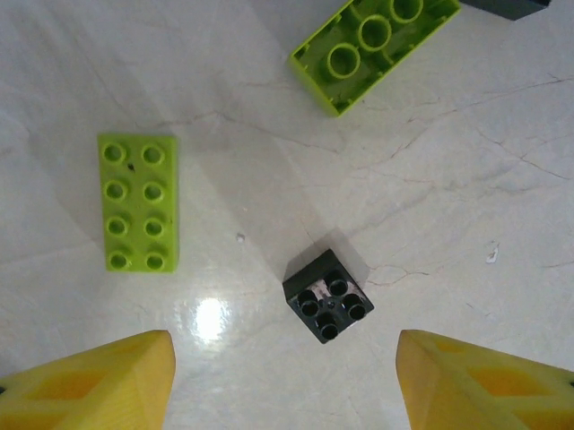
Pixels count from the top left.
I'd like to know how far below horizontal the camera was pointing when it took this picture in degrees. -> 75
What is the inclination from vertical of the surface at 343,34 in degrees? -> 82
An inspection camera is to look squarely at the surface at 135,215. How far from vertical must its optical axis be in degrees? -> 4
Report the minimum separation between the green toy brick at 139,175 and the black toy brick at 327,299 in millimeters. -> 52
